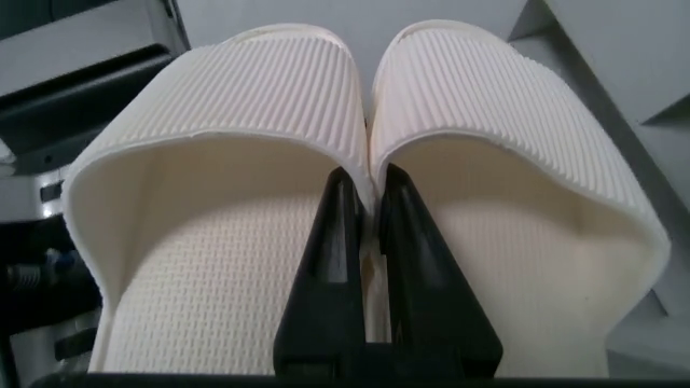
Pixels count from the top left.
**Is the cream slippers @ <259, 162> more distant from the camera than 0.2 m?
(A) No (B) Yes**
A

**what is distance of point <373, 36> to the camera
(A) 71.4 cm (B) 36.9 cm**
A

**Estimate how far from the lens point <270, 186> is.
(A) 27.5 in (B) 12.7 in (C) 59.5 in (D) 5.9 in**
D

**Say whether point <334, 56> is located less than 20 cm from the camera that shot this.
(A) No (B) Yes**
B

